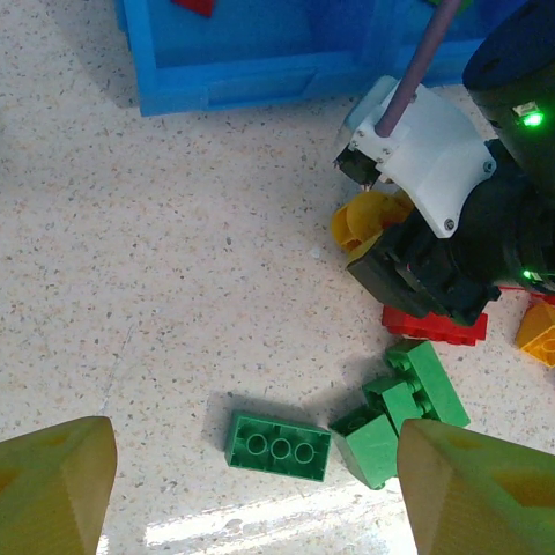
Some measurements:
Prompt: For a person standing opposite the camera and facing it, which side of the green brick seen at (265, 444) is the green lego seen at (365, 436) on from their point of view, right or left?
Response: Left.

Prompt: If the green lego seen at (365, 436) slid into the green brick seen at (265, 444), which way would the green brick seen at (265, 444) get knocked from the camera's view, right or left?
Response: Left.

